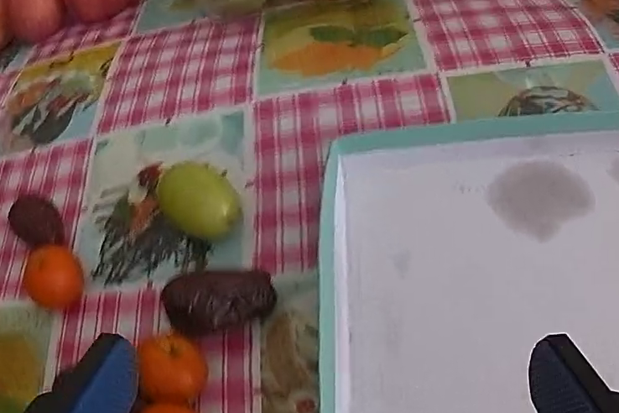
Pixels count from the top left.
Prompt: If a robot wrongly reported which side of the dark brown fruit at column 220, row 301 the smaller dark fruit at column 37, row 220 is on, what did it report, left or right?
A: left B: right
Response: B: right

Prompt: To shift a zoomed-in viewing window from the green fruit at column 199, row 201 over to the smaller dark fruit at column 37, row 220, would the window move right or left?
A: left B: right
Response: A: left

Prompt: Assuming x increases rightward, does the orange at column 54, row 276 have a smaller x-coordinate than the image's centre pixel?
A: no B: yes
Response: B: yes

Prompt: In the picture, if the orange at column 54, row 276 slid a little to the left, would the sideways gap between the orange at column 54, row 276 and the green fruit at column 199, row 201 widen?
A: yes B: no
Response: A: yes

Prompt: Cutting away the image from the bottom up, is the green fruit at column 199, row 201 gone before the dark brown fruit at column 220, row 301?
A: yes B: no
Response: B: no

